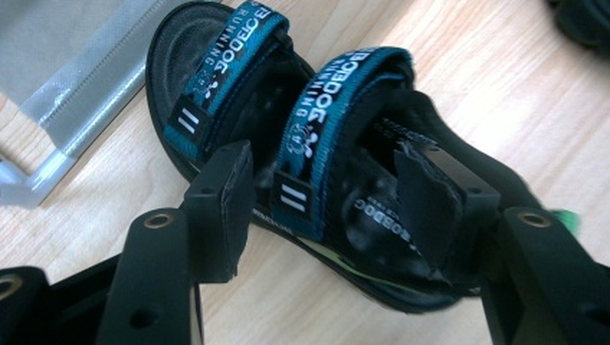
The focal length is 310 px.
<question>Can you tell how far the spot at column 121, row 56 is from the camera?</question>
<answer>176 millimeters</answer>
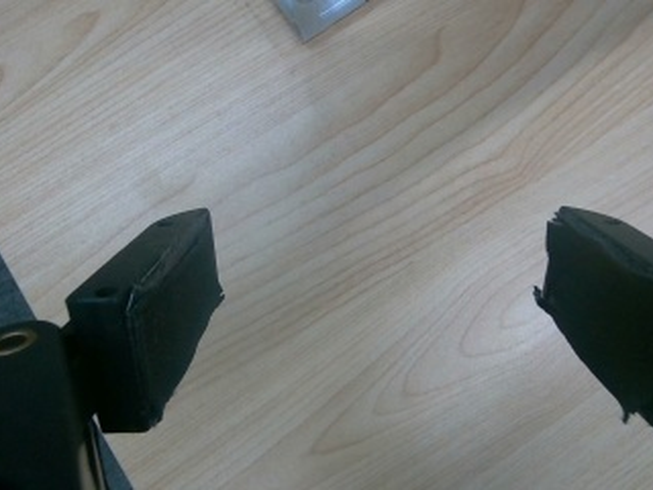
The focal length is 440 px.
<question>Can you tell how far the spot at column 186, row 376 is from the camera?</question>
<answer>192 millimeters</answer>
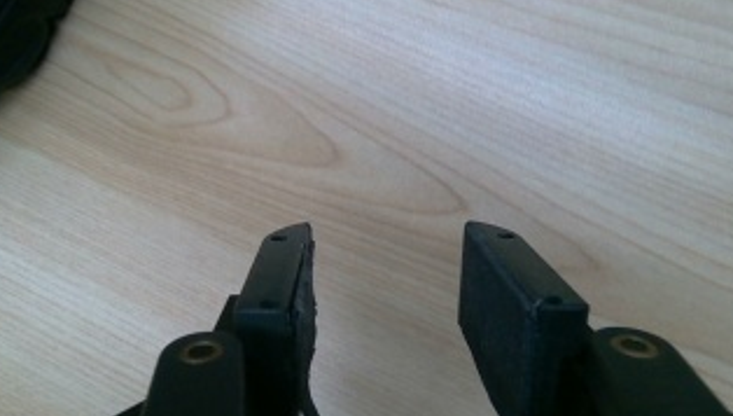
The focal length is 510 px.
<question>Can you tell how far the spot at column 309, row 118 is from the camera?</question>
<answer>154 millimeters</answer>
